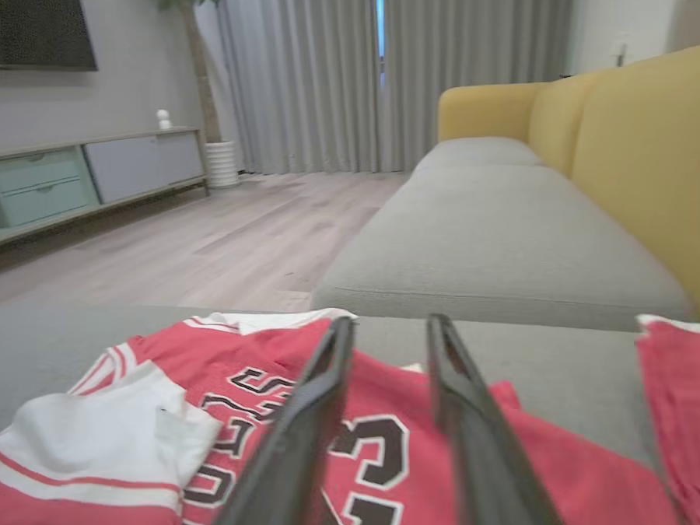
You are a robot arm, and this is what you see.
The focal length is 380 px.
Operator: Report the point-to-point distance between pixel (526, 106) and the jersey located at (385, 453). Tell me briefly.
Robot: I'd say 2.62 metres.
Operator: Find the depth of the jersey located at (385, 453). Tell me briefly.
Robot: About 0.22 metres.
Operator: How far apart, point to point, are pixel (371, 159) and pixel (112, 173)? Tell me briefly.
Robot: Around 2.11 metres, point to point.
Operator: What's the depth of pixel (112, 173) in this frame? Tell me briefly.
Robot: Its depth is about 2.28 metres.
Operator: If you measured from the camera, would pixel (526, 106) or pixel (121, 347) be closer? Tell me briefly.
Robot: Pixel (121, 347), I think.
